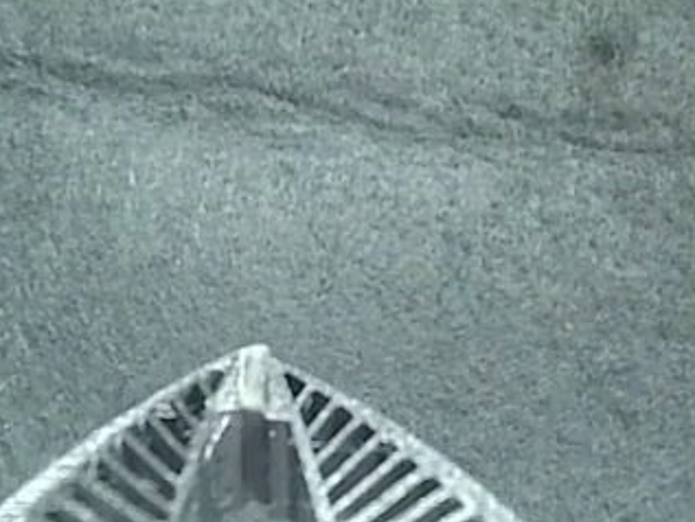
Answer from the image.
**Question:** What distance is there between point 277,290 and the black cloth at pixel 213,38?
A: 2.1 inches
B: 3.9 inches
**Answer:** A

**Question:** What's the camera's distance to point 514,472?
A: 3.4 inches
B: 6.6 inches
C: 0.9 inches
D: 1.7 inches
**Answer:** B

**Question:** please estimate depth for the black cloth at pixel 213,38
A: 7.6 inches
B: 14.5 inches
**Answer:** A

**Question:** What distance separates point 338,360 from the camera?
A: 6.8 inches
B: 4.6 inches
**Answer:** A

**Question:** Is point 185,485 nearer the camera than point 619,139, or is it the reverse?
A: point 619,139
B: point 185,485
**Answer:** B

